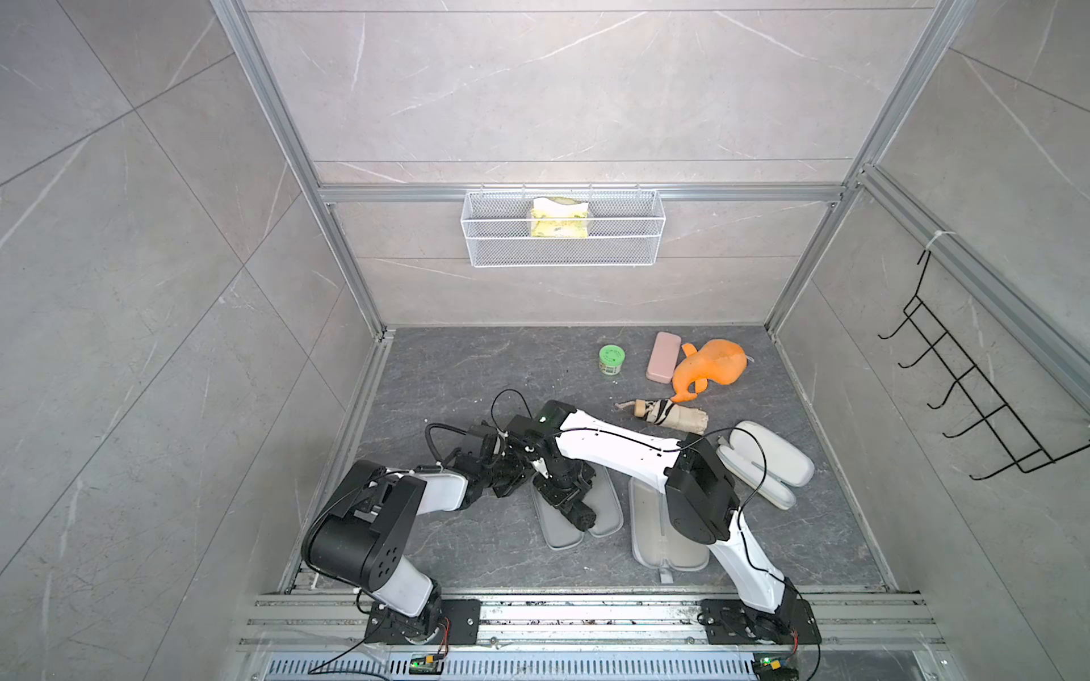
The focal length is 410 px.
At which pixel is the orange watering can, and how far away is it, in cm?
(723, 361), 105.6 cm
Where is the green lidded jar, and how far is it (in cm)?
(612, 356), 110.2 cm
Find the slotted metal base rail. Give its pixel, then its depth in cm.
(489, 637), 73.9 cm
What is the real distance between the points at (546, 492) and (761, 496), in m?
0.472
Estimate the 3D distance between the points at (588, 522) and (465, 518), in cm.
26.5
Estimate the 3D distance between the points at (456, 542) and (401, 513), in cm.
41.8
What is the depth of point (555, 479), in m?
0.731
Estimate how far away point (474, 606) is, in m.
0.774
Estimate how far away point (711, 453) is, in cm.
55.6
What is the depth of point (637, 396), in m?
1.080
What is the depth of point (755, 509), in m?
0.894
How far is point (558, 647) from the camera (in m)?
0.730
